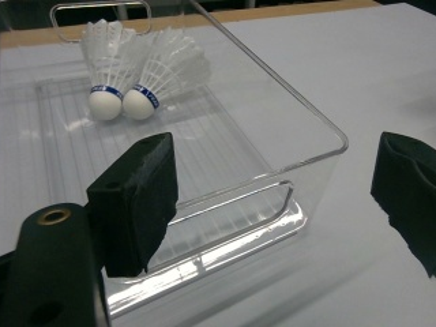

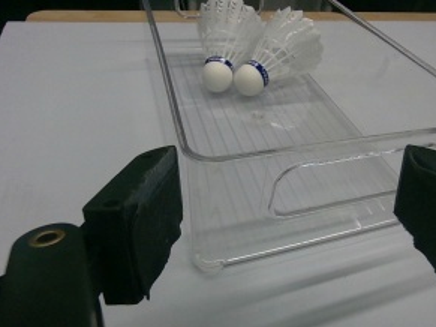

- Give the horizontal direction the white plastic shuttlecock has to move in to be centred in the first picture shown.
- Right
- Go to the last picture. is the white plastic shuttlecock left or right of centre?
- Right
